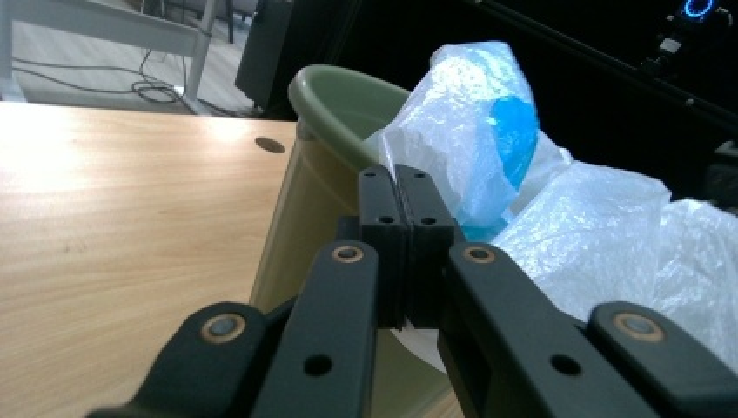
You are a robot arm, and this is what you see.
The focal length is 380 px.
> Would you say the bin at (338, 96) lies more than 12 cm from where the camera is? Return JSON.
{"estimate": true}
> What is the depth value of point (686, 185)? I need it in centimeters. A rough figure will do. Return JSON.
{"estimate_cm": 102}
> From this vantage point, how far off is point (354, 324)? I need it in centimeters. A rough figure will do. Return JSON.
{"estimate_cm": 6}
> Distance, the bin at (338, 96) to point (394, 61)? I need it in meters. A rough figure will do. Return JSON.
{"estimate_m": 1.43}
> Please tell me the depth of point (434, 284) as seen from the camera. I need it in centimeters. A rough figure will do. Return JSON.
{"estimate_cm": 9}
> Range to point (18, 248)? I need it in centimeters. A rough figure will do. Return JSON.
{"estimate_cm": 27}
